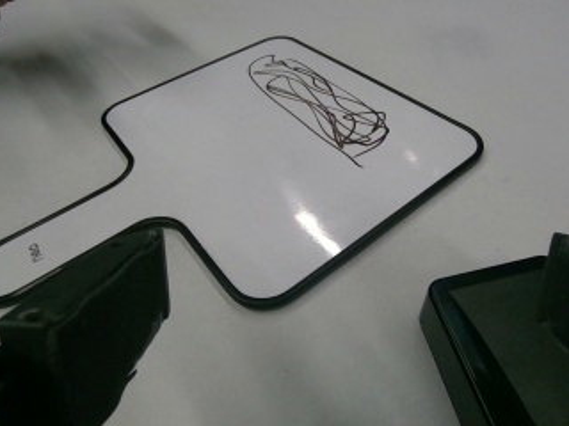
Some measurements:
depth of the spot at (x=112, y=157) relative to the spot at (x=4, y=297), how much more Approximately 6.5 cm.
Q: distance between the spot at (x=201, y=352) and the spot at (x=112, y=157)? Looks like 15.0 cm.
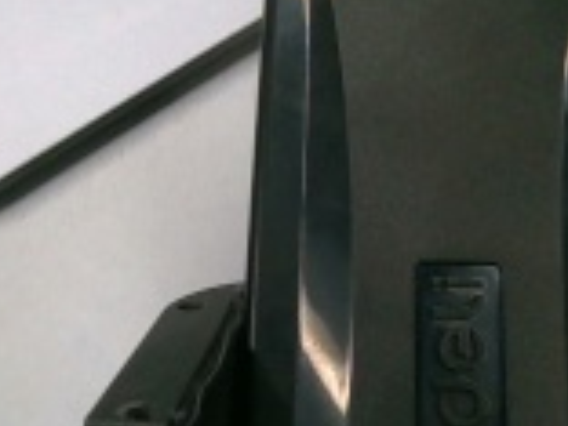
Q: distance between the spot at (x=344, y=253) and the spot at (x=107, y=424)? Looks like 3.0 cm.
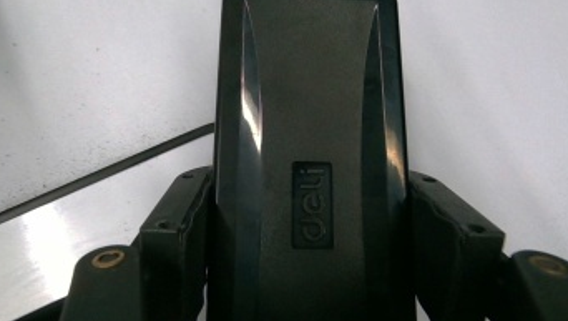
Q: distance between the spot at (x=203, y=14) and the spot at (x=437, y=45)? Looks like 9.3 cm.
